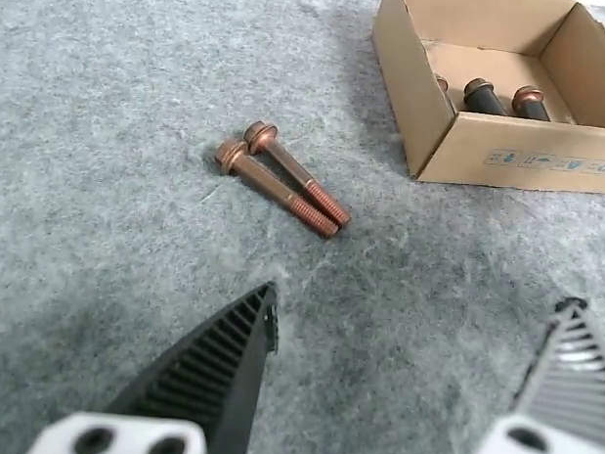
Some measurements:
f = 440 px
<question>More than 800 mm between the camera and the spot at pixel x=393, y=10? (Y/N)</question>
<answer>N</answer>
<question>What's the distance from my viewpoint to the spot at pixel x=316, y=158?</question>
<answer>261 mm</answer>
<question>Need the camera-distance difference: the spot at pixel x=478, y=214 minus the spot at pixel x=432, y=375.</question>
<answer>63 mm</answer>
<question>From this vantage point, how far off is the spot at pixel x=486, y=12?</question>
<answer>340 mm</answer>
